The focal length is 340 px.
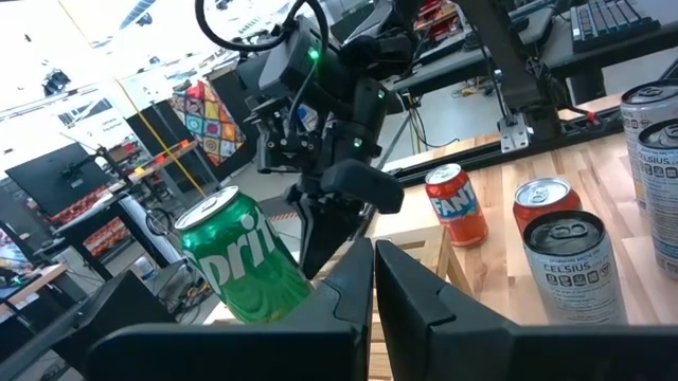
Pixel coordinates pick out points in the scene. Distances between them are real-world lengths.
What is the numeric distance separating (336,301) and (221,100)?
6183mm

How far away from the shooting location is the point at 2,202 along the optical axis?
3.32 meters

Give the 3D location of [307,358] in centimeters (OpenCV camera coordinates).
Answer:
(-0.4, 1.7, 3.5)

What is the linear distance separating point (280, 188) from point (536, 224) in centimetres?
399.9

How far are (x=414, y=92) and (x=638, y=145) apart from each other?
88.5cm

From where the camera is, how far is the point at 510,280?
440 mm

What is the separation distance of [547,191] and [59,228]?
343.7cm

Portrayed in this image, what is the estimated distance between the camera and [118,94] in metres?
4.93

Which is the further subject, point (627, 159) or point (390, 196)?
point (627, 159)

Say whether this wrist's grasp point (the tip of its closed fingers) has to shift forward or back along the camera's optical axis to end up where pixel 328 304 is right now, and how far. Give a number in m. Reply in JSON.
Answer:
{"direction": "back", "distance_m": 0.045}

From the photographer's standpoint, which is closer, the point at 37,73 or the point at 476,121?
the point at 476,121

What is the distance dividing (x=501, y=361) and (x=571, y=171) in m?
0.65

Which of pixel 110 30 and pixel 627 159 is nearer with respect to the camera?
pixel 627 159

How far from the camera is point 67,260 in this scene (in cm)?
293.7

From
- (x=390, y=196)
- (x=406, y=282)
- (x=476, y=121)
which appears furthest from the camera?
(x=476, y=121)

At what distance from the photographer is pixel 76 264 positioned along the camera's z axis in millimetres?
2963

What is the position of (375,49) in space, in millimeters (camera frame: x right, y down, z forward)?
(32, -139, 330)

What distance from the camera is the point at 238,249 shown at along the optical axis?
0.477 ft

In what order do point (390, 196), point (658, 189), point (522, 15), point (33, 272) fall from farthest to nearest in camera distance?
point (33, 272) > point (522, 15) > point (658, 189) > point (390, 196)

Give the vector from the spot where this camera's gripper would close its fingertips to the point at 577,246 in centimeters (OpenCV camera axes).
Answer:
(15.7, 1.8, 13.2)

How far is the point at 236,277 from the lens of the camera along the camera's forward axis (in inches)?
5.80

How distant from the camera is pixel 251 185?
4928mm

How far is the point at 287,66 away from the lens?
0.974 feet

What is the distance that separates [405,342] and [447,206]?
44.8cm

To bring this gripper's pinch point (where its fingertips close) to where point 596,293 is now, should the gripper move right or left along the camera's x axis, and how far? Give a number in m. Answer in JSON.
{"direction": "right", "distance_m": 0.174}

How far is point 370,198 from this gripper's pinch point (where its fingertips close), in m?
0.15

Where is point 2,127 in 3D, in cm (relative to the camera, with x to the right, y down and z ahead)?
(-412.0, -80.4, 413.2)
